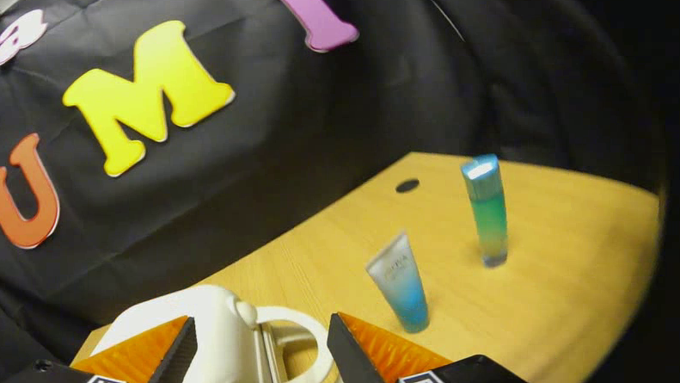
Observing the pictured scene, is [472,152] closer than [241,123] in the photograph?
No

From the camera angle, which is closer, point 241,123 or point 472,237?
point 472,237

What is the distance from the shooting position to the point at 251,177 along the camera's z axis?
0.550m

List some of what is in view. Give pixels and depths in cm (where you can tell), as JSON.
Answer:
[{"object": "taller green-blue bottle", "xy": [487, 209], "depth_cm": 25.7}, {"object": "small blue tube", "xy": [400, 291], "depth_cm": 22.2}, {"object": "wooden table", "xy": [559, 304]}]

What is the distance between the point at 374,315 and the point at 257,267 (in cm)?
29.9

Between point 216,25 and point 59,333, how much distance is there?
106.0cm

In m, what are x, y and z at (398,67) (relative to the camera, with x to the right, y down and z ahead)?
(0.170, -0.353, 0.626)

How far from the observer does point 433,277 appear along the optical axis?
319mm

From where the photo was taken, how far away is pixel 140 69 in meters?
0.413

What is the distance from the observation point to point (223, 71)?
48.4 centimetres

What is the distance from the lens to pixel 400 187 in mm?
582

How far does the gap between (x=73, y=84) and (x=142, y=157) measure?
0.986ft

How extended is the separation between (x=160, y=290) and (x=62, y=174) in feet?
1.334

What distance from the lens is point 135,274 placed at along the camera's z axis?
0.468 metres

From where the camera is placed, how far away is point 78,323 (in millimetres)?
395

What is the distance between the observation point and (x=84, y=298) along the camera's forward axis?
1.336ft

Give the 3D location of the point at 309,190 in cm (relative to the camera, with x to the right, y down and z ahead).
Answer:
(-6.9, -0.2, 60.7)
